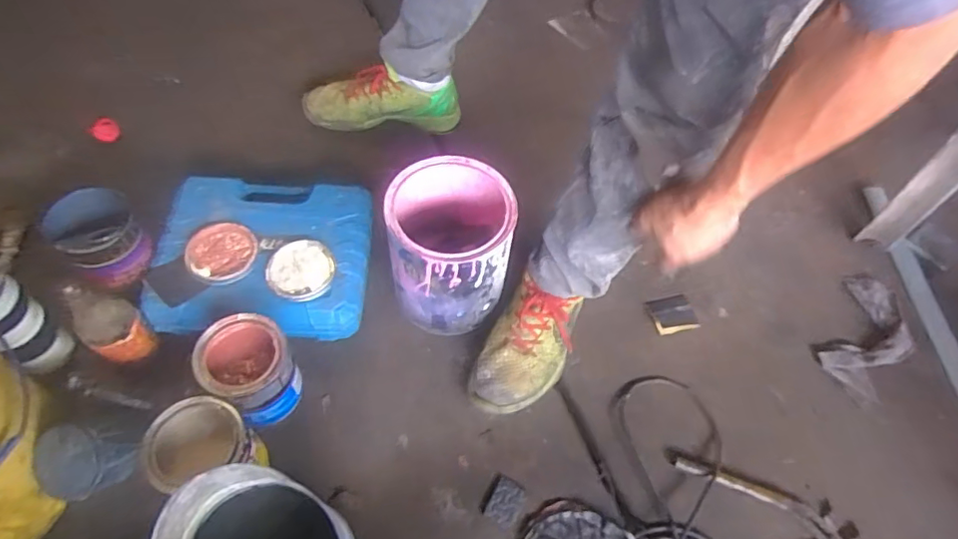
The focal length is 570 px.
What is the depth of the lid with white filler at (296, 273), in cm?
76.6
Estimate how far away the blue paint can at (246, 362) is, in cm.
71.0
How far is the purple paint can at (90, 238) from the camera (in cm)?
76.1
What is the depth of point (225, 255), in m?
0.769
